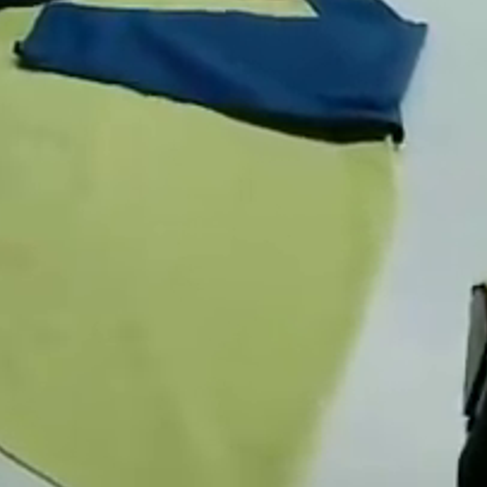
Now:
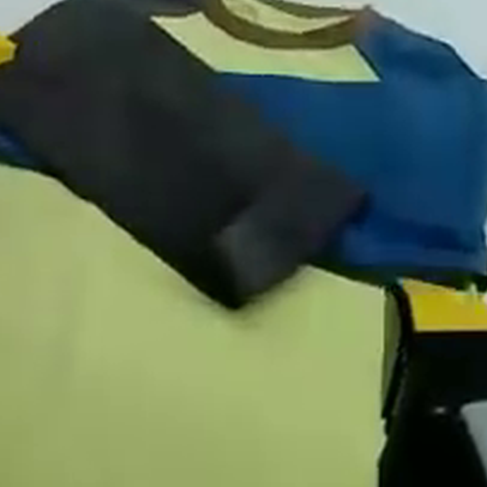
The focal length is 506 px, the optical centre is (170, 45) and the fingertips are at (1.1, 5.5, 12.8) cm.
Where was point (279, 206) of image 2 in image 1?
[239, 86]
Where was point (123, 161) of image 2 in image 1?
[121, 63]
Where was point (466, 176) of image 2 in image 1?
[385, 72]
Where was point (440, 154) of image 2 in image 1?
[364, 60]
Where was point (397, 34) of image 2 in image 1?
out of view
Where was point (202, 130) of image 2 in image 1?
[179, 44]
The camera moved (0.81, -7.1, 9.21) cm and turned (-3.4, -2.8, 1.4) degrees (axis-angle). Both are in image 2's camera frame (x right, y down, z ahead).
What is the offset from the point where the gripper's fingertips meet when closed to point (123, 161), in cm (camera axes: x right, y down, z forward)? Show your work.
In image 1: (121, 63)
Lens distortion: small
With the camera's turn undone = (121, 63) rotated by (3.4, 2.8, -1.4) degrees = (146, 34)
Shift in y = 34 − 161 = -127 px
Pixels from centre = 34 − 45 = -11 px
Depth = (focal length × move down − pixels from centre × move ahead) / shift = (506 × (-7.1) − (-11) × 9.21) / (-127) = (-3592.6 − (-101.31)) / (-127) = -3491.29 / (-127) = 27.5 cm
Right of the camera = (x − centre x) × depth / focal length = (123 − 170) × 27.5 / 506 = -2.6 cm
Down from the camera = (y − centre y) × depth / focal length = (161 − 45) × 27.5 / 506 = 6.3 cm
From the fingertips = (right, down, depth) − fingertips = (-2.6, 6.3, 27.5) − (1.1, 5.5, 12.8) = (-3.7, 0.8, 14.7) cm
Between the fingers? no
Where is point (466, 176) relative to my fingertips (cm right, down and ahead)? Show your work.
In image 1: (385, 72)
Lens distortion: too large to triangulate
Depth ≈ 22.5 cm
Right of the camera ≈ 15.4 cm
Down from the camera ≈ 6.8 cm
From the fingertips = (right, down, depth) − fingertips = (15.4, 6.8, 22.5) − (1.1, 5.5, 12.8) = (14.3, 1.3, 9.7) cm
Between the fingers? no
